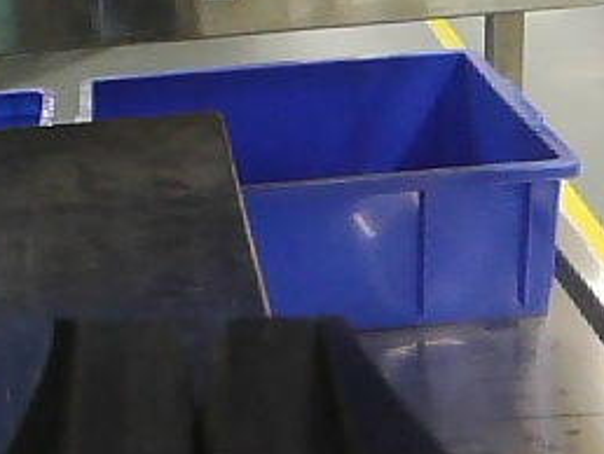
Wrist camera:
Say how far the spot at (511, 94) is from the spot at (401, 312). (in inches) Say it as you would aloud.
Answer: eleven inches
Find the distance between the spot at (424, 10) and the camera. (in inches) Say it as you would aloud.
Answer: twenty-three inches
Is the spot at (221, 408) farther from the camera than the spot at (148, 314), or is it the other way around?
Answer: the spot at (148, 314)
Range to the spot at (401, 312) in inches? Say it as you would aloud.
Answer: forty-five inches
